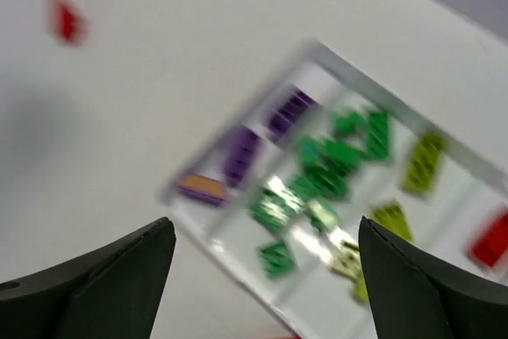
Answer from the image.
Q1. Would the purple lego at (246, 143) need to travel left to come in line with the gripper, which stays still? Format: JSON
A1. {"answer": false}

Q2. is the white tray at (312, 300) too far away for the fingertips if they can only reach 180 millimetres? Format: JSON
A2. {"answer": true}

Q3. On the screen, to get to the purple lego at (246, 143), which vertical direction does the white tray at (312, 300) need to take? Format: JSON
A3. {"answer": "up"}

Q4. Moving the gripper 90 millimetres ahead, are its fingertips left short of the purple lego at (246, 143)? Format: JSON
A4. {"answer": true}

